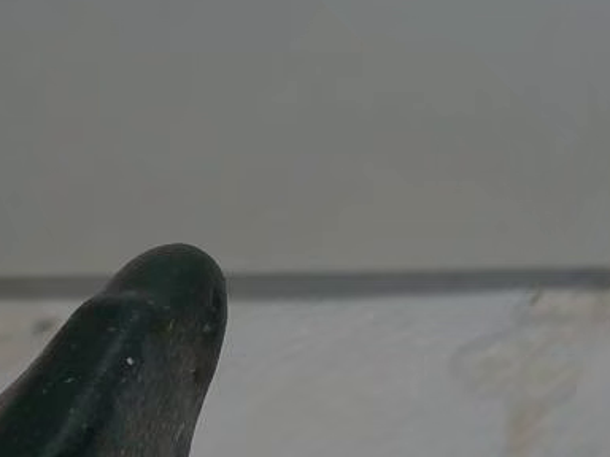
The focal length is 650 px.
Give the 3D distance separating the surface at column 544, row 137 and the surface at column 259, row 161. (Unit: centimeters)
Approximately 9.1 centimeters

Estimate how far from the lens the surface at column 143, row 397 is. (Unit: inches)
Approximately 2.7 inches

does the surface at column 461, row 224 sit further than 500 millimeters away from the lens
No

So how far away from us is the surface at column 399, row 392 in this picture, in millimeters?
Approximately 240 millimeters

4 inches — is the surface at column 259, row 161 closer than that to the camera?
No

